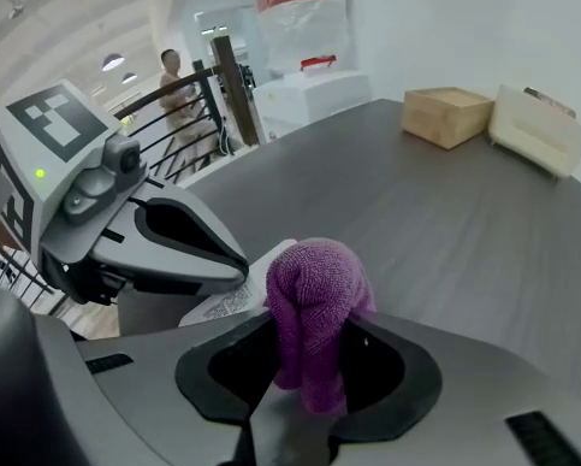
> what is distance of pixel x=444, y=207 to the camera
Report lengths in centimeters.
17.2 cm.
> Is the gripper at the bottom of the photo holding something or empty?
Holding something
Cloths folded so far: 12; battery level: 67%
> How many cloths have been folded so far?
So far, 12 cloths have been folded.
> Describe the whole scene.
A gripper holds a bunched purple cloth over a dark table, with a second gripper on the left near a white printed packet. A brown box and a cream-coloured object sit at the far side of the table. In the background there is a railing with a person beyond it, and a white wall.
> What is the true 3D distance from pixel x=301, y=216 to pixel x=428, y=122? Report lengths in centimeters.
29.3 cm.
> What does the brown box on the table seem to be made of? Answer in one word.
Cardboard
